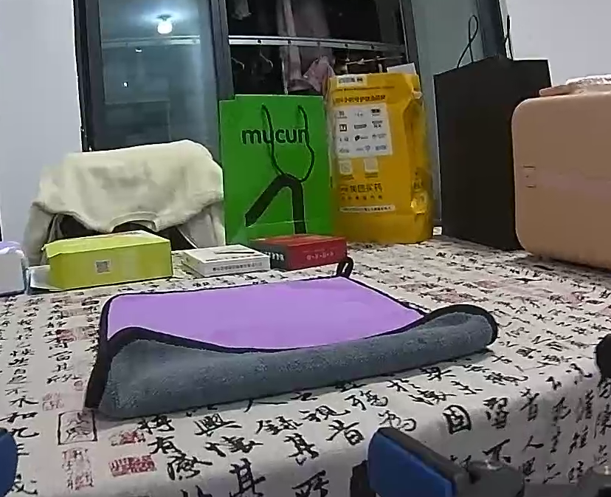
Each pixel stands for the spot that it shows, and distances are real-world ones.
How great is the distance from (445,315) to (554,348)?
0.095 m

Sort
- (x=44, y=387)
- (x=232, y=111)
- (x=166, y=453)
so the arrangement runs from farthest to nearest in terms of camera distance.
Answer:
(x=232, y=111)
(x=44, y=387)
(x=166, y=453)

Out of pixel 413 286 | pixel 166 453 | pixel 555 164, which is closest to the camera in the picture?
pixel 166 453

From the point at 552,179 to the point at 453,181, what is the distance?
1.109ft

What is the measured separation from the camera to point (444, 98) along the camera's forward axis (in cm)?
106.3

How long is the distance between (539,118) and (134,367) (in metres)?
0.672

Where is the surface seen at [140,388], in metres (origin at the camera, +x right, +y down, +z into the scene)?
(-0.095, 0.081, 0.305)

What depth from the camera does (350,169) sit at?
1005 millimetres

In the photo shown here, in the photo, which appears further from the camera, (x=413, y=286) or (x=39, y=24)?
(x=39, y=24)

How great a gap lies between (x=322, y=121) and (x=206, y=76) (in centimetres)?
163.8

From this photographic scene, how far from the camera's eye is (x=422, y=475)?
0.370ft

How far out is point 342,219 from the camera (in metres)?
1.040

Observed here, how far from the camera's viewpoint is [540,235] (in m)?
0.771

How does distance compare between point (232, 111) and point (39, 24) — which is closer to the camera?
point (232, 111)

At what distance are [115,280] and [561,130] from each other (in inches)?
25.92

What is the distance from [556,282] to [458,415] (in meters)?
0.399

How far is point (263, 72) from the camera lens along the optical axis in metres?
3.373

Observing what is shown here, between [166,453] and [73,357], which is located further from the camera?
[73,357]

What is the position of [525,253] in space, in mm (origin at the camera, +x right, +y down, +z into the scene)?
(362, 2, 853)

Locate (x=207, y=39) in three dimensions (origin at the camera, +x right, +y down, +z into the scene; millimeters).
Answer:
(-419, -976, 2412)

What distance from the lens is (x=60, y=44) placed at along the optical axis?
6.677 feet

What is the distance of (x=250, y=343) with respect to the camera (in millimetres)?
437

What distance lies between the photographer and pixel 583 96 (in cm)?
66.6
